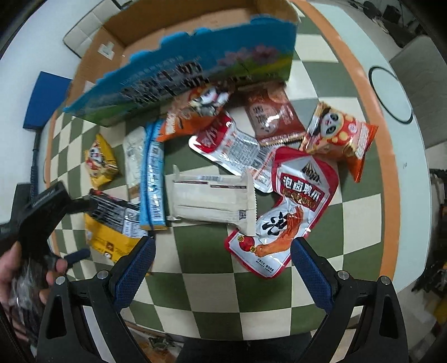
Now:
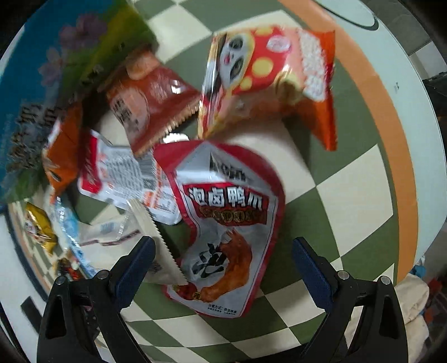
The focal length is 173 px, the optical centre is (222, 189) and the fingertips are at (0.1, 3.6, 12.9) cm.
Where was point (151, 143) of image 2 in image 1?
[270, 142]
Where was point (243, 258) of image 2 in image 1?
[292, 230]
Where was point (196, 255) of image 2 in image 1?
[268, 218]
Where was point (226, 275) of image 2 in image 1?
[278, 239]
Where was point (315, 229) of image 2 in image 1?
[333, 229]
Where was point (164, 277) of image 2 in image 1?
[242, 225]
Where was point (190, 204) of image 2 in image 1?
[281, 184]
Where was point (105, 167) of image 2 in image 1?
[233, 140]
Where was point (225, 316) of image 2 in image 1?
[263, 272]
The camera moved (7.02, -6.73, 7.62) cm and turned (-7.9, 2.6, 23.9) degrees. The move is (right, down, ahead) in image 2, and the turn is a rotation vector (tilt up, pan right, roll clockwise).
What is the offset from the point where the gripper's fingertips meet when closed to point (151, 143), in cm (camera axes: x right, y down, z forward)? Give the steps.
Same point in image 1: (270, 142)
Lens distortion: too large to triangulate
Depth ≈ 11.4 cm
Right of the camera ≈ -5.2 cm
Down from the camera ≈ -3.3 cm
Offset = (right, down, depth) − fingertips = (-5.2, -3.3, 11.4) − (0.1, 3.6, 12.9) = (-5.3, -6.9, -1.5) cm
Would closing now pinch that exact spot? no
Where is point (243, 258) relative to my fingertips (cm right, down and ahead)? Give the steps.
Same point in image 1: (292, 230)
Lens distortion: small
With the camera's turn undone = (292, 230) rotated by (7.9, -2.6, -23.9) degrees = (288, 177)
Disparity in y = 177 − 258 = -81 px
Pixels from centre = 177 − 189 = -12 px
Depth = (focal length × move down − pixels from centre × move ahead) / disparity = (173 × (-6.73) − (-12) × 7.62) / (-81) = (-1164.29 − (-91.44)) / (-81) = -1072.85 / (-81) = 13.2 cm
Right of the camera ≈ 1.7 cm
Down from the camera ≈ 5.6 cm
Offset = (right, down, depth) − fingertips = (1.7, 5.6, 13.2) − (0.1, 3.6, 12.9) = (1.6, 2.0, 0.3) cm
Would closing now pinch that exact spot? no
